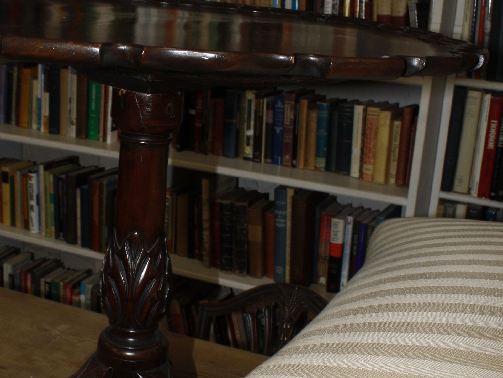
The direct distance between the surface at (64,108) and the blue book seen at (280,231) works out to 69 centimetres.
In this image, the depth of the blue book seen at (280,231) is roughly 229 centimetres.
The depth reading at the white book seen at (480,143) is 209 centimetres.
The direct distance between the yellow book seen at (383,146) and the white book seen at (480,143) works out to 21 centimetres.
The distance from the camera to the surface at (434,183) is 214 centimetres.
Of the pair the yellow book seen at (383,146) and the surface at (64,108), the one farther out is the surface at (64,108).
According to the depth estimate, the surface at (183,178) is 244 centimetres from the camera.
